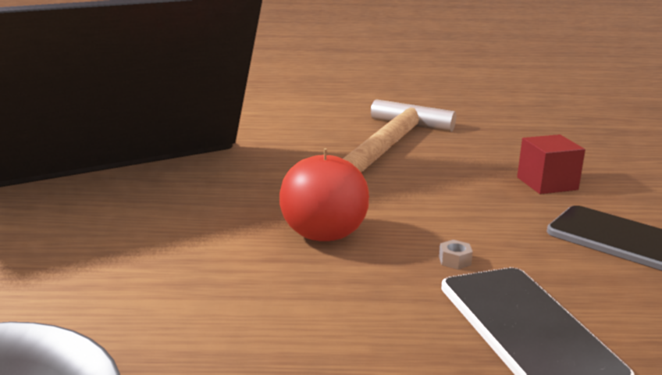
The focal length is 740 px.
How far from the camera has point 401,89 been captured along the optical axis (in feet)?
3.75

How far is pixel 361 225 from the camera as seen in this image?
707 mm

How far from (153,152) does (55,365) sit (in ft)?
1.26

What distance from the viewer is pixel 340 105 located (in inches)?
41.77

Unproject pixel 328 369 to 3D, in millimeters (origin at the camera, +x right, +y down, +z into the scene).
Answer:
(-2, 124, 503)

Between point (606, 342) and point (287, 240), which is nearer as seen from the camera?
point (606, 342)

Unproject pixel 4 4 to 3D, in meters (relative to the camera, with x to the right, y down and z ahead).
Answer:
(-0.770, -0.431, 1.739)

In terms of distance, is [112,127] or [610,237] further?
[112,127]

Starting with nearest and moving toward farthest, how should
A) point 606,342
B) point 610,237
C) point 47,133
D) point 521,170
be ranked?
point 606,342
point 610,237
point 47,133
point 521,170

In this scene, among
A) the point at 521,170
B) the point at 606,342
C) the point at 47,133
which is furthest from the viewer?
the point at 521,170

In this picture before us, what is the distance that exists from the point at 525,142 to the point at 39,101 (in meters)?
0.50

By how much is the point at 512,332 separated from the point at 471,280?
74mm

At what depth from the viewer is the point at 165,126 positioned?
814 millimetres

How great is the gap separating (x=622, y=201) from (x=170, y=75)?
19.23 inches

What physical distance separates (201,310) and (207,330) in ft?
0.09

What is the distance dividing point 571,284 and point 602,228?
0.346ft

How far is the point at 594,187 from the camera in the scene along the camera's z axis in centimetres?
80.4

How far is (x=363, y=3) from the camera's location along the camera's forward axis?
1.85m

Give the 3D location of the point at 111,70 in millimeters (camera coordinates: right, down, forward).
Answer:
(-216, -115, 726)

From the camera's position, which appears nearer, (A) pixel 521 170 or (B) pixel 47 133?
(B) pixel 47 133

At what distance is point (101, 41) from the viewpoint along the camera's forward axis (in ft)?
2.29

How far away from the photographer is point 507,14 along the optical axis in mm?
1752

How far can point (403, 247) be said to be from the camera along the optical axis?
668 mm
